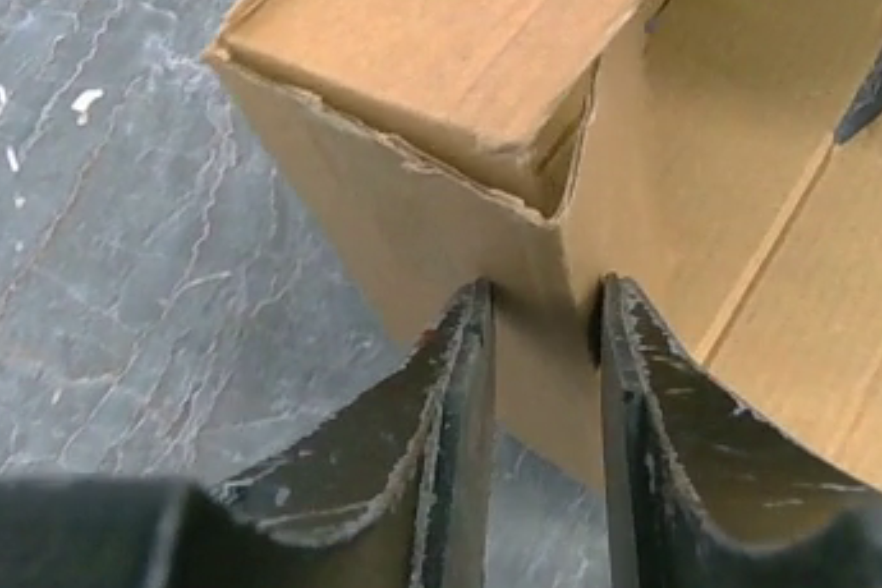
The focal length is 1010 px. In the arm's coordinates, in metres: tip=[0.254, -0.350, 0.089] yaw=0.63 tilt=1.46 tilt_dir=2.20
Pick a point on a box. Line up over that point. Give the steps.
Box: at (533, 80)
Going straight down, the gripper lands at: (547, 309)
Gap right in the picture ≈ -0.001 m
Gap up in the picture ≈ 0.013 m
Picture right, in the arm's axes = (cos(yaw), sin(yaw)) = (cos(0.63), sin(0.63)) = (0.808, 0.589)
Picture up, in the arm's axes = (-sin(yaw), cos(yaw)) = (-0.589, 0.808)
Move = gap right × picture right + gap up × picture up = -0.001 × (0.808, 0.589) + 0.013 × (-0.589, 0.808) = (-0.008, 0.010) m
Target = tip + move = (0.254, -0.350) + (-0.008, 0.010) = (0.246, -0.340) m
Distance to move = √((-0.008)² + 0.010²) = 0.013 m
Lined up to begin with (within 0.02 m)? 0.013 < 0.02, so yes
